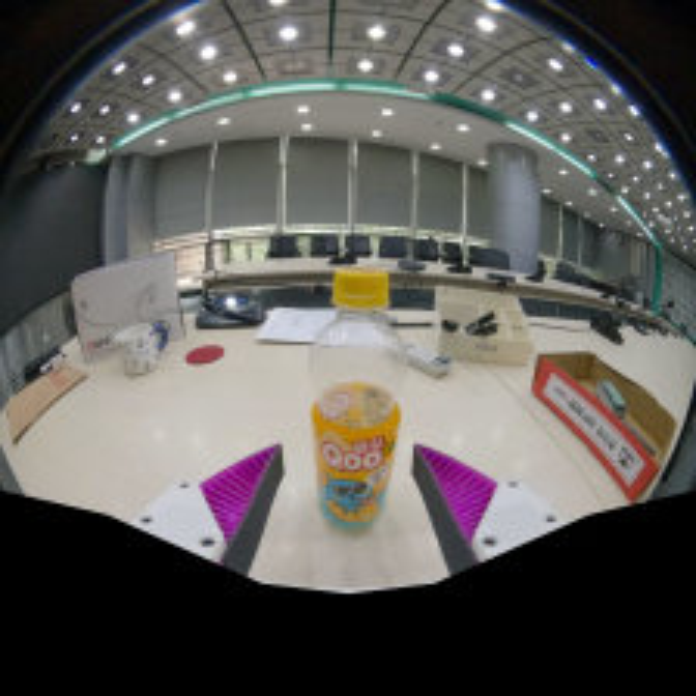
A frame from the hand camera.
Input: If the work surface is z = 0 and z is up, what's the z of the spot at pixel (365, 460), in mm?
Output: 100 millimetres
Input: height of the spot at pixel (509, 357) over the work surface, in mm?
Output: 16 millimetres
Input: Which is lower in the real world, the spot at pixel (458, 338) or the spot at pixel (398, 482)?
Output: the spot at pixel (398, 482)
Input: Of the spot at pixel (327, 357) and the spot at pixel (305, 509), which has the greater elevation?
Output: the spot at pixel (327, 357)
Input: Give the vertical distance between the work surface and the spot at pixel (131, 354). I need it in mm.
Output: 50 millimetres
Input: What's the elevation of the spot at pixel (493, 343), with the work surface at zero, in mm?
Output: 43 millimetres
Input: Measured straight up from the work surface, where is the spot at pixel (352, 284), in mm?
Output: 206 millimetres
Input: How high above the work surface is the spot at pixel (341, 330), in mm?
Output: 180 millimetres
